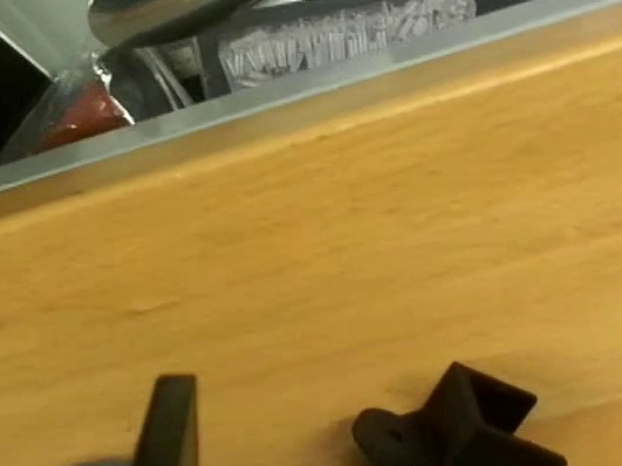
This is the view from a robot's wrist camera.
What's the distance from my viewpoint to pixel [617, 437]? Give it in inches. Tell me briefly.
It's about 11.3 inches away.

distance from pixel [114, 404] to pixel [617, 437]? Give it in inches. Tell me briefly.
It's about 6.6 inches.

Compute the depth of pixel [114, 404] in camera coordinates. Give it in inches. Tell me briefly.
It's about 10.8 inches away.

Taking 20 inches as the threshold, is pixel [528, 399] beyond it from the camera? Write 1 for yes and 0 for no.
0

Say the depth of pixel [531, 398]. Give it in inches. Tell me briefly.
I'd say 10.8 inches.

